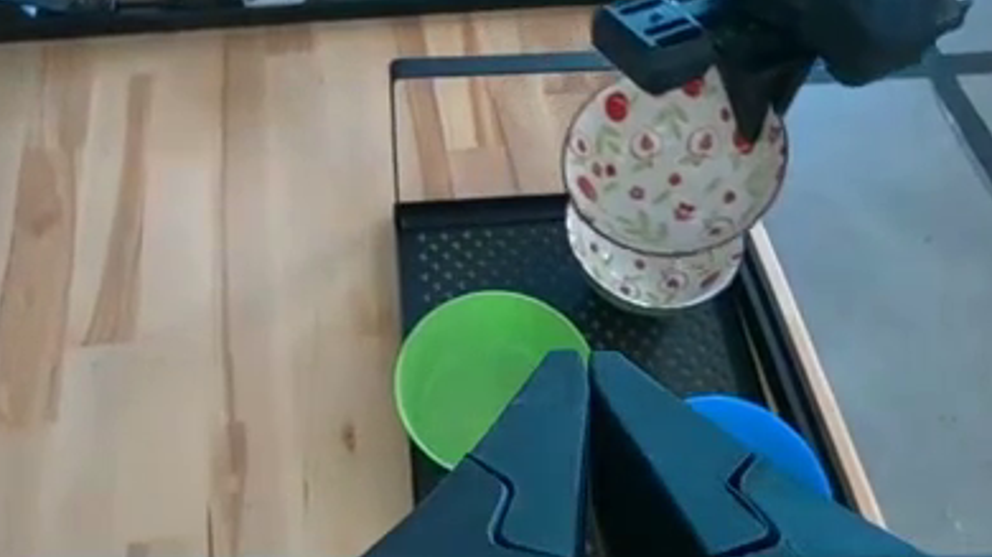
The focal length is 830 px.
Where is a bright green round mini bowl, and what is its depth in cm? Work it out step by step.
Location: (474, 347)
Edges: (403, 421), (542, 306)
Apparent span = sqrt((542 - 403)^2 + (421 - 306)^2) = 180 px
Actual span: about 10.9 cm
Depth = focal length * actual span / apparent span = 830 * 10.9 / 180 = 50.3 cm
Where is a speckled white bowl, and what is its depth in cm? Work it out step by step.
Location: (649, 283)
Edges: (574, 252), (729, 282)
Apparent span = sqrt((729 - 574)^2 + (282 - 252)^2) = 158 px
Actual span: about 10.0 cm
Depth = focal length * actual span / apparent span = 830 * 10.0 / 158 = 52.5 cm
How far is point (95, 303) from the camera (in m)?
0.542
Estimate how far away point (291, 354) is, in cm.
53.6
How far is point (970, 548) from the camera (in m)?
1.357
